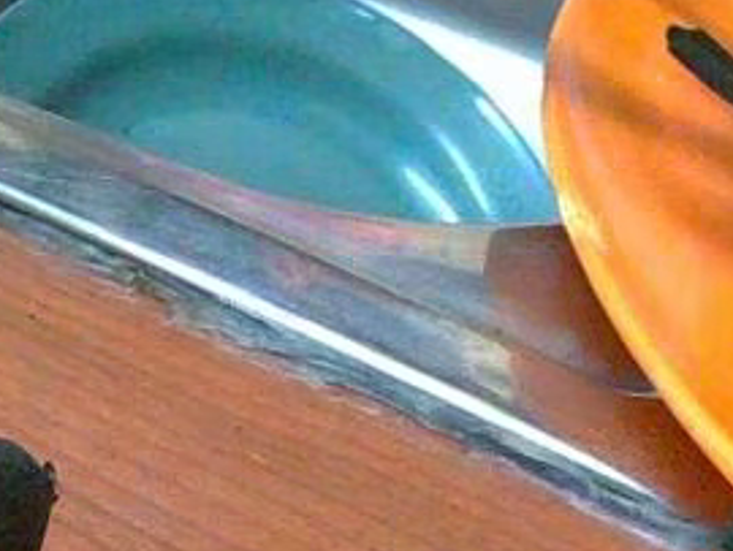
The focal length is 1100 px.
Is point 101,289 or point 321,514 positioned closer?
point 321,514

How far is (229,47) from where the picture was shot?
0.438m

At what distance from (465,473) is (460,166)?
0.291 metres

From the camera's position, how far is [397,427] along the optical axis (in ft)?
0.542

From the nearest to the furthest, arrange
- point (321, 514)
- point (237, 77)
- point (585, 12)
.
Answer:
point (321, 514) < point (585, 12) < point (237, 77)

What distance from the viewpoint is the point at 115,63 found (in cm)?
41.2

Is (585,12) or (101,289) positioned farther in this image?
(585,12)

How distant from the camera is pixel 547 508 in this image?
158mm

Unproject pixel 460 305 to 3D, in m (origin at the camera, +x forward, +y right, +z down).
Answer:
(0.187, 0.015, 0.005)

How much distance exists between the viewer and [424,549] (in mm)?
149

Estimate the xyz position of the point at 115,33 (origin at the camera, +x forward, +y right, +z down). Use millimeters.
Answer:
(414, -94, -90)

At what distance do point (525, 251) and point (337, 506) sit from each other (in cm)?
7.3

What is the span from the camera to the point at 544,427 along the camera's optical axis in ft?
0.546

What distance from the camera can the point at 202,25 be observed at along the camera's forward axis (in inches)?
17.09

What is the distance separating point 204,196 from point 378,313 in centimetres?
4.1

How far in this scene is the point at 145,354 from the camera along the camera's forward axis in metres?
0.169

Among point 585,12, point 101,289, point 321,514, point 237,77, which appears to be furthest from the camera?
point 237,77

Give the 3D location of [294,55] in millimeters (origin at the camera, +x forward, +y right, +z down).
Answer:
(446, -30, -87)

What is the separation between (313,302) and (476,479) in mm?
40

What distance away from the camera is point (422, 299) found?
0.611ft

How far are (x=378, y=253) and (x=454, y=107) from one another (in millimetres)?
267
